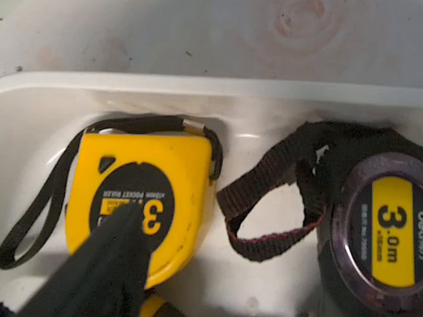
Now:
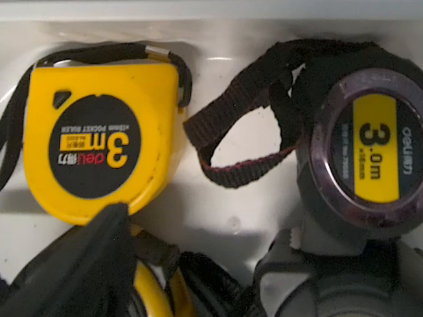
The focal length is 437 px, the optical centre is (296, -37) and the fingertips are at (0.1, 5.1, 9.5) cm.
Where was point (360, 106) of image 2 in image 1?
[378, 188]
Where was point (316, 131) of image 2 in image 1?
[337, 211]
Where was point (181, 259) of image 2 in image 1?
out of view
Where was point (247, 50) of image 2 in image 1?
[274, 129]
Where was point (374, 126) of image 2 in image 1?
[391, 209]
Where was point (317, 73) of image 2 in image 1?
[339, 154]
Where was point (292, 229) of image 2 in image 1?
[309, 313]
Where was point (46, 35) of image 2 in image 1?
[97, 103]
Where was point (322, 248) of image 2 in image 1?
out of view
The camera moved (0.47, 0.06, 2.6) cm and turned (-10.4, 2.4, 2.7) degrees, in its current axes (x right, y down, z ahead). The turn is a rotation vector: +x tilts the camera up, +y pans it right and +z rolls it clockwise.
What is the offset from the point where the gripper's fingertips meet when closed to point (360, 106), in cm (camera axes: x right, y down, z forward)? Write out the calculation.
Match in image 1: (378, 188)
Lens distortion: small, but non-square pixels can throw off triangulation
Estimated depth: about 15.3 cm
Right of the camera: about 2.2 cm
Down from the camera: about 4.6 cm
From the fingertips = (right, down, depth) - fingertips = (2.2, 4.6, 15.3) - (0.1, 5.1, 9.5) = (2.1, -0.5, 5.8) cm
Between the fingers? no
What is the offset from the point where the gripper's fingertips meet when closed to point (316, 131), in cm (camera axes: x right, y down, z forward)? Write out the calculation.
Match in image 1: (337, 211)
Lens distortion: small, but non-square pixels can throw off triangulation
Estimated depth: about 15.2 cm
Right of the camera: about 0.7 cm
Down from the camera: about 5.4 cm
From the fingertips = (right, down, depth) - fingertips = (0.7, 5.4, 15.2) - (0.1, 5.1, 9.5) = (0.6, 0.3, 5.7) cm
Between the fingers? no
